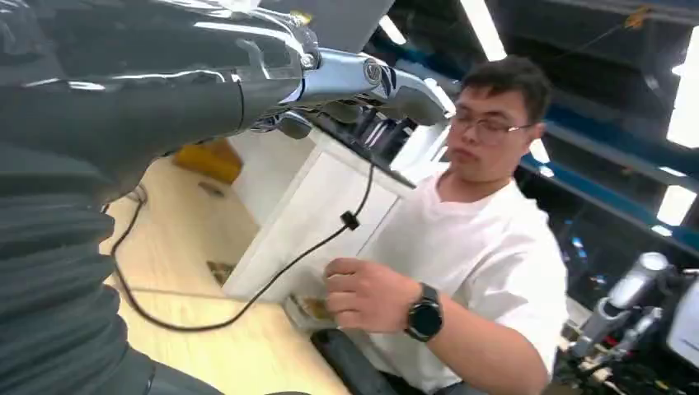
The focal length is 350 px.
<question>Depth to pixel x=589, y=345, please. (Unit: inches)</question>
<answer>approx. 60.2 in</answer>
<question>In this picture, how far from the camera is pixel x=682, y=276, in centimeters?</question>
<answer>approx. 133.7 cm</answer>
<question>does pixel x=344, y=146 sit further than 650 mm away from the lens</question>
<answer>no</answer>
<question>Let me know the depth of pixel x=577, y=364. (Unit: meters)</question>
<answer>approx. 1.553 m</answer>
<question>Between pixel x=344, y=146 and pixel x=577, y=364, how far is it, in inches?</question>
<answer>approx. 66.7 in</answer>
